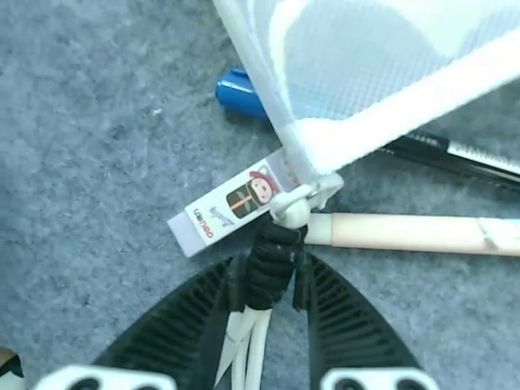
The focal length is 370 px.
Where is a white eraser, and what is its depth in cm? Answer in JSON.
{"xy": [231, 212], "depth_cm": 12.8}
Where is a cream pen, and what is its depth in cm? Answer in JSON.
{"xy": [406, 234], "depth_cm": 12.4}
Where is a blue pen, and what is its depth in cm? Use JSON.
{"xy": [239, 90], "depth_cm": 12.7}
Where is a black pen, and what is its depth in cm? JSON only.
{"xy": [456, 154], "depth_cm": 11.9}
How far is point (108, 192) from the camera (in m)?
0.15
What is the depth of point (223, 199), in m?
0.13
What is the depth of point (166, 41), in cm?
14.0
